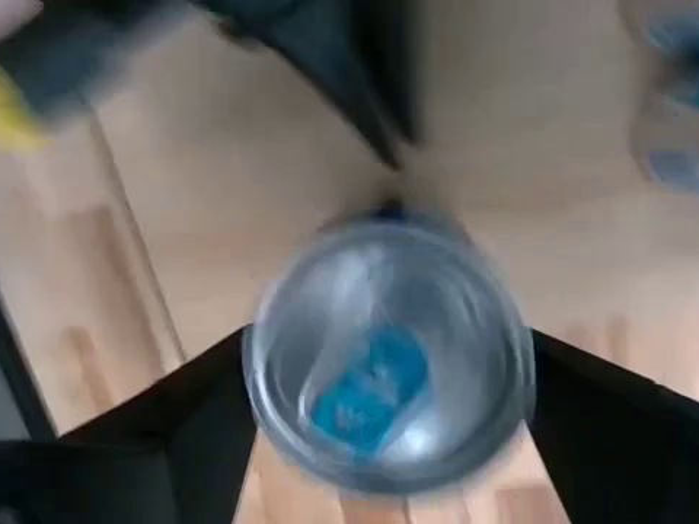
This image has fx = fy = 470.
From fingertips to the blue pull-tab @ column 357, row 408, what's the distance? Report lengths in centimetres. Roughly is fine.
3 cm
